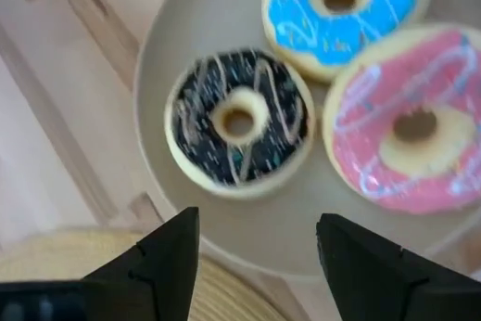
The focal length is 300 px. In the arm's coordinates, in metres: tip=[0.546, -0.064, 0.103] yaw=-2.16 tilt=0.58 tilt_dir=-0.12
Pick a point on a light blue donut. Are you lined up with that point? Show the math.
Light blue donut: pixel (335, 27)
Going straight down, the gripper lands at: (286, 220)
Error right in the picture ~ 0.032 m
Error up in the picture ~ 0.093 m
Picture right, in the arm's axes = (cos(yaw), sin(yaw)) = (cos(-2.16), sin(-2.16)) = (-0.556, -0.831)
Picture up, in the arm's axes = (-sin(yaw), cos(yaw)) = (0.831, -0.556)
Move = error right * picture right + error up * picture up = 0.032 * (-0.556, -0.831) + 0.093 * (0.831, -0.556) = (0.059, -0.078) m
Target = tip + move = (0.546, -0.064) + (0.059, -0.078) = (0.605, -0.142) m
Length of the move = sqrt(0.059**2 + (-0.078)**2) = 0.098 m
Lined up (within 0.02 m)? 0.098 >= 0.02, so no
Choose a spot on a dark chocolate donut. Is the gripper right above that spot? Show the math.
Dark chocolate donut: pixel (238, 117)
Going straight down, the gripper lands at: (286, 220)
Error right in the picture ~ -0.020 m
Error up in the picture ~ 0.055 m
Picture right, in the arm's axes = (cos(yaw), sin(yaw)) = (cos(-2.16), sin(-2.16)) = (-0.556, -0.831)
Picture up, in the arm's axes = (-sin(yaw), cos(yaw)) = (0.831, -0.556)
Move = error right * picture right + error up * picture up = -0.020 * (-0.556, -0.831) + 0.055 * (0.831, -0.556) = (0.057, -0.014) m
Target = tip + move = (0.546, -0.064) + (0.057, -0.014) = (0.603, -0.078) m
Length of the move = sqrt(0.057**2 + (-0.014)**2) = 0.059 m
Lined up (within 0.02 m)? 0.059 >= 0.02, so no
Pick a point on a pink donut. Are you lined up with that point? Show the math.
Pink donut: pixel (425, 121)
Going straight down, the gripper lands at: (286, 220)
Error right in the picture ~ 0.067 m
Error up in the picture ~ 0.042 m
Picture right, in the arm's axes = (cos(yaw), sin(yaw)) = (cos(-2.16), sin(-2.16)) = (-0.556, -0.831)
Picture up, in the arm's axes = (-sin(yaw), cos(yaw)) = (0.831, -0.556)
Move = error right * picture right + error up * picture up = 0.067 * (-0.556, -0.831) + 0.042 * (0.831, -0.556) = (-0.002, -0.079) m
Target = tip + move = (0.546, -0.064) + (-0.002, -0.079) = (0.544, -0.143) m
Length of the move = sqrt((-0.002)**2 + (-0.079)**2) = 0.079 m
Lined up (within 0.02 m)? 0.079 >= 0.02, so no
